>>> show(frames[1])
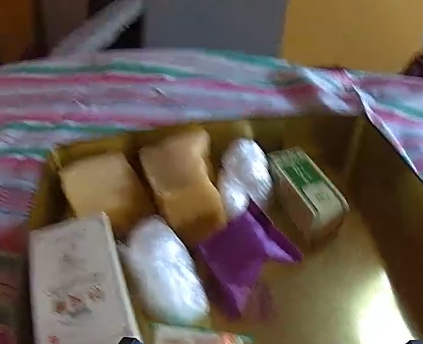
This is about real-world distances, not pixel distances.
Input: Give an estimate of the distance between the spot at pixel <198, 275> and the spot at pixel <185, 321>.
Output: 4 cm
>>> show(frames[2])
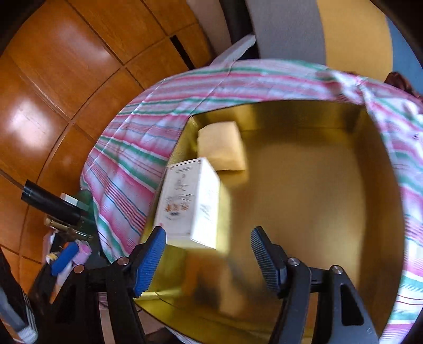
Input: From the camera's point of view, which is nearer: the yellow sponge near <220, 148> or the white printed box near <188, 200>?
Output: the white printed box
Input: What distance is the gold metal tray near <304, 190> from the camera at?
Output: 17 cm
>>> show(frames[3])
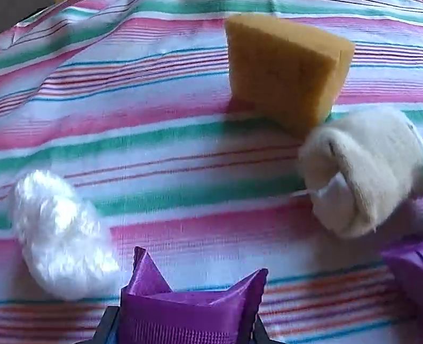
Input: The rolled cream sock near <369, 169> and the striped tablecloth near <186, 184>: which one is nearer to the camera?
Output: the rolled cream sock
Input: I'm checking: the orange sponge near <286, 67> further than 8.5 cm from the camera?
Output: yes
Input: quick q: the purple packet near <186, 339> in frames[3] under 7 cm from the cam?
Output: no
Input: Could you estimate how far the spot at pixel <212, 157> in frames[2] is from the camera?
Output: 21 cm
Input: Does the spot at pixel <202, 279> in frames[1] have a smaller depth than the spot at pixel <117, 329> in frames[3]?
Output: no
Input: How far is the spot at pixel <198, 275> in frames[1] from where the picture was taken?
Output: 24 cm
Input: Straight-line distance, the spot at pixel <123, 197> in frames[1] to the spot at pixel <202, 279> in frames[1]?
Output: 8 cm
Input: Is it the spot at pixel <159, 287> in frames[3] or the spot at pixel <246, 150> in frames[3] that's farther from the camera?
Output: the spot at pixel <246, 150> in frames[3]
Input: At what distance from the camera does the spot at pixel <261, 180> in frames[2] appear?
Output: 20 cm
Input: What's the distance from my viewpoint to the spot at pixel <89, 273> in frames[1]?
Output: 19 cm
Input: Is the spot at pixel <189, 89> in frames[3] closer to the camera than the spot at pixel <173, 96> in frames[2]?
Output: yes
